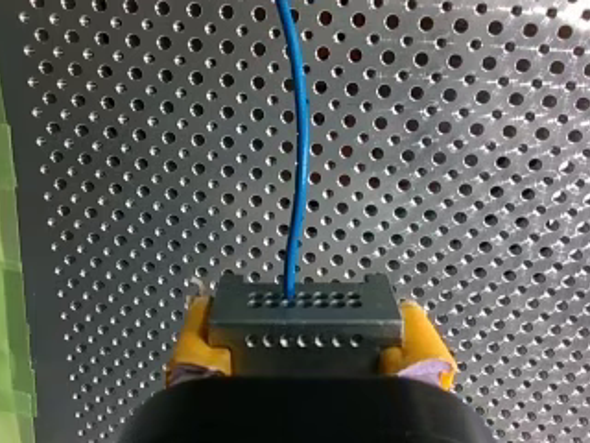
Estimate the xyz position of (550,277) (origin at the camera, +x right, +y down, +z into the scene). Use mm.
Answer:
(178, 39, 386)

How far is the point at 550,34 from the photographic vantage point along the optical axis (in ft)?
1.080

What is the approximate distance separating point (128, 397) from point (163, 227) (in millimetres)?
164

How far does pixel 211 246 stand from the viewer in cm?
40.5

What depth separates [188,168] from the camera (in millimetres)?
384

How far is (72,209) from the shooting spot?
40.5 cm

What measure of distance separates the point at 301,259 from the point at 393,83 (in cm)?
13.6

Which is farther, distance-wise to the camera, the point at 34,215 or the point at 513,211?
the point at 34,215

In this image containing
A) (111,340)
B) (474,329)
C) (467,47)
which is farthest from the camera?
(111,340)

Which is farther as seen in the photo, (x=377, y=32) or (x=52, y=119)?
(x=52, y=119)

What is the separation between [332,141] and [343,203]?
0.047 m

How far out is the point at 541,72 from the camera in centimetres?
33.8

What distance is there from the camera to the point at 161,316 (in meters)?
0.432

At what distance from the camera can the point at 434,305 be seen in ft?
1.338

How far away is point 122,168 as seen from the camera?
389 millimetres

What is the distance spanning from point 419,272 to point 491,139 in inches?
4.09

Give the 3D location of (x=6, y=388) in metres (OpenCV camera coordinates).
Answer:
(-0.249, 0.144, 0.478)
